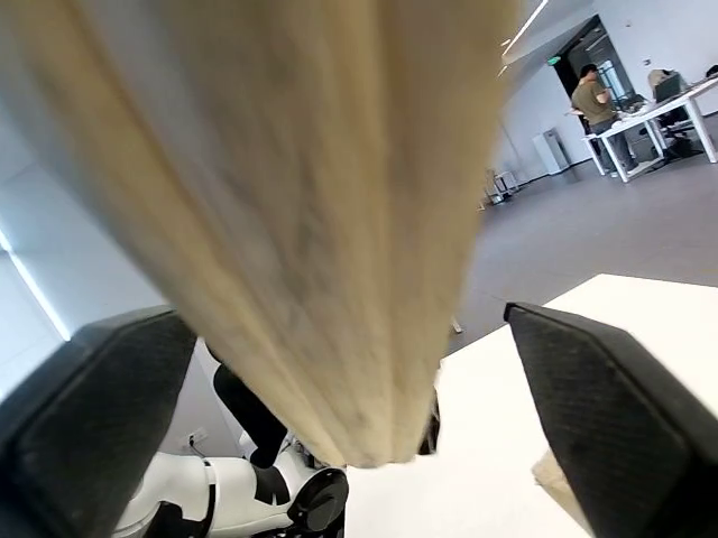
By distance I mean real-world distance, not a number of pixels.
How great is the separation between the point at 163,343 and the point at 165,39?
60 millimetres

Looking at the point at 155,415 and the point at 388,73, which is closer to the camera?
the point at 388,73

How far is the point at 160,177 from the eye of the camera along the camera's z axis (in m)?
0.071

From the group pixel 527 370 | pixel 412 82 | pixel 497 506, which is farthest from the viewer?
pixel 497 506

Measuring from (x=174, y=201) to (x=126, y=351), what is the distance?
1.28 inches

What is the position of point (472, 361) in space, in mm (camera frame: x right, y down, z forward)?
(248, 157, 733)

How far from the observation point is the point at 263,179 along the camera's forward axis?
63 mm

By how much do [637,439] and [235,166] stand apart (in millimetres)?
82

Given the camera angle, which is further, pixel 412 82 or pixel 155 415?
pixel 155 415

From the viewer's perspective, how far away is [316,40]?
43mm

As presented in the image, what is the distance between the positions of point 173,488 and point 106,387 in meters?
0.282

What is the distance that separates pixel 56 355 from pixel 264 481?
306 millimetres

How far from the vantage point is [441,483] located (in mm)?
468

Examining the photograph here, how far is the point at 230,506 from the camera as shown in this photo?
294 mm

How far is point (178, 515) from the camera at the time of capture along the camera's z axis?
0.265 meters

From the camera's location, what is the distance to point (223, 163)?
0.209 ft

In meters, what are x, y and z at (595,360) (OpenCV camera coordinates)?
(0.045, 0.014, 0.064)

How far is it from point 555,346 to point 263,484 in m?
0.322

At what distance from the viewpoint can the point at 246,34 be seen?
0.045 metres

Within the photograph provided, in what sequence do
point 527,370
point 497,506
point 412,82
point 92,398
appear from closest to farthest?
point 412,82, point 92,398, point 527,370, point 497,506

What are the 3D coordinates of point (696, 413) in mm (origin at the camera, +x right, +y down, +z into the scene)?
(48, 18, 47)

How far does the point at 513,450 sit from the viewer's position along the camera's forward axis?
17.99 inches
